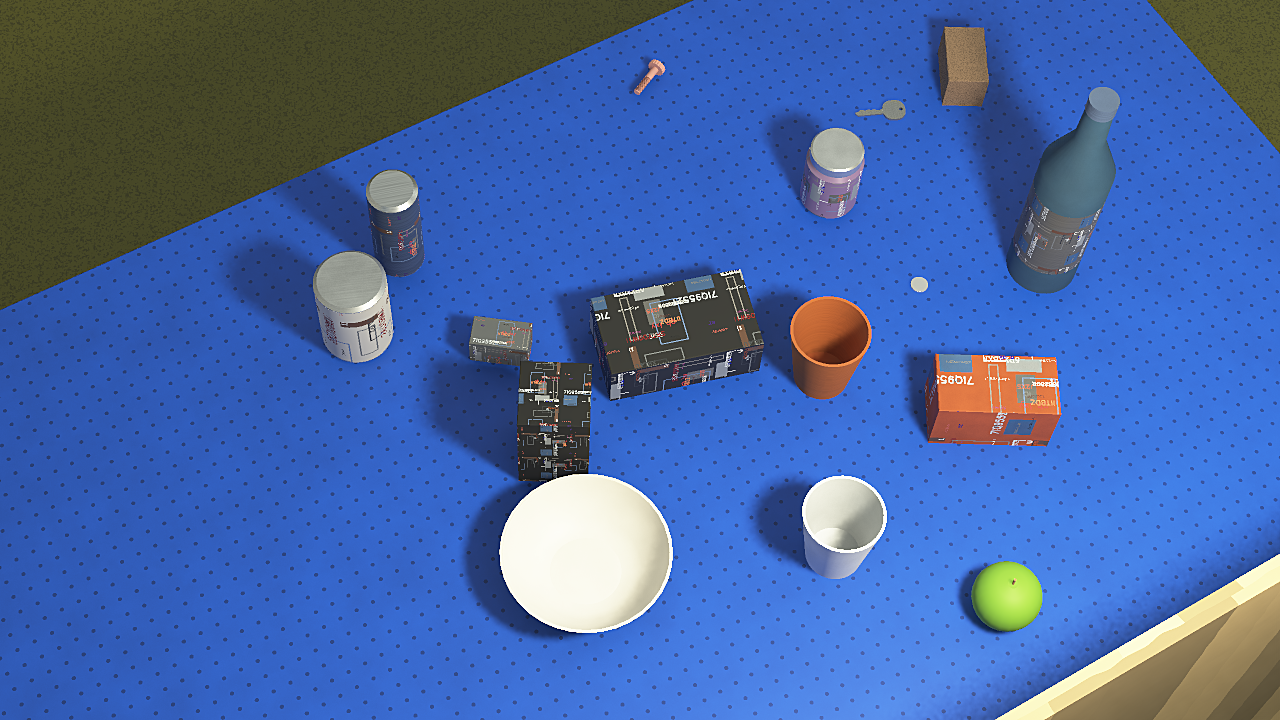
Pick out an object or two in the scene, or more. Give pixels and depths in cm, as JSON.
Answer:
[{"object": "jar", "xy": [832, 173], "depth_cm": 222.5}]

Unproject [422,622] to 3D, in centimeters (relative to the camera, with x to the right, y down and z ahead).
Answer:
(-21.3, 25.7, 205.8)

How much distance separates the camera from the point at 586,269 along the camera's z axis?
7.414 feet

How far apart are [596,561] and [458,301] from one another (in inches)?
13.16

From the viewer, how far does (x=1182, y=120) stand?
2.38 m

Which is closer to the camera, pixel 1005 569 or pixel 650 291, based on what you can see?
pixel 1005 569

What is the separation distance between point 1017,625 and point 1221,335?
17.17 inches

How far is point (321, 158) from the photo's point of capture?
3.11m

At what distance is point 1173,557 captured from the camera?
212.0cm

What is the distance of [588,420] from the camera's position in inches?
79.92

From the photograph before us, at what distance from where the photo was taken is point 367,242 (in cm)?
226.6

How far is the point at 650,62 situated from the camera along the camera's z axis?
7.805ft

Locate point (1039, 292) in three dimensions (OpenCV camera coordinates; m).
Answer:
(0.430, -0.073, 2.264)

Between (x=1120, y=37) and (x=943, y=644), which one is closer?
(x=943, y=644)

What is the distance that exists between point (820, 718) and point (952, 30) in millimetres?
817

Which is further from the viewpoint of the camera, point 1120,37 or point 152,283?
point 1120,37

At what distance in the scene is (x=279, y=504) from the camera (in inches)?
83.20

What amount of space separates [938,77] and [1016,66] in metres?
0.09
